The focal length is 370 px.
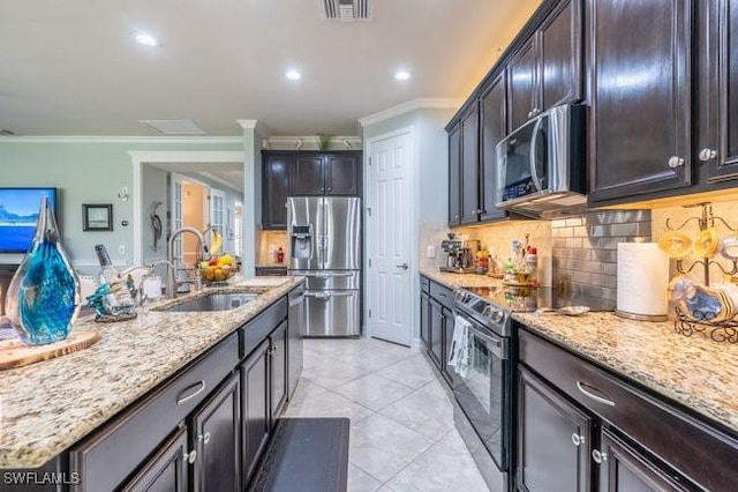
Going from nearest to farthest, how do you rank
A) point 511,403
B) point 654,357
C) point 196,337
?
1. point 654,357
2. point 196,337
3. point 511,403

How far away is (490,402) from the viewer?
1800 mm

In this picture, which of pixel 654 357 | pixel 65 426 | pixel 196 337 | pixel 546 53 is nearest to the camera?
pixel 65 426

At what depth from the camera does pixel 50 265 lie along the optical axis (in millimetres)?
999

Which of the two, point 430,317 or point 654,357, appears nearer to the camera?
point 654,357

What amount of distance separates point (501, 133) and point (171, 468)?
2.56m

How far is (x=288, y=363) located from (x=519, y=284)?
1.65 meters

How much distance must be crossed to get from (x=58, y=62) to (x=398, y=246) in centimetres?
361

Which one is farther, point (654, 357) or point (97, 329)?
point (97, 329)

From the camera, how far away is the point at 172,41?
2861 mm

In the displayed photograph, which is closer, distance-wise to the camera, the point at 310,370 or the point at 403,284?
the point at 310,370

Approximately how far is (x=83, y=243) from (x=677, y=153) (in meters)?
6.72

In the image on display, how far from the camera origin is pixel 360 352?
13.2 ft

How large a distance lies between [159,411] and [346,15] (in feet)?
8.46

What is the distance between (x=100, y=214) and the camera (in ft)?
17.8

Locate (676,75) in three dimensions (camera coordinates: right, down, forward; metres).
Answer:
(0.95, -0.52, 1.13)

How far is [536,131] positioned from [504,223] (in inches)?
51.5

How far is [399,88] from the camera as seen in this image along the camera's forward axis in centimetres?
375

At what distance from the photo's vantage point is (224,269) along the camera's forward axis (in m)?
2.54

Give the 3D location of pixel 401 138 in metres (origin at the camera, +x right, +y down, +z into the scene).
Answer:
(0.38, -1.24, 4.24)

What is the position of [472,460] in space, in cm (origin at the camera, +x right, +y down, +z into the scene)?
(57, 118, 204)

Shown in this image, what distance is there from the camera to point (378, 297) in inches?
177

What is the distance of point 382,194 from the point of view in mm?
4469
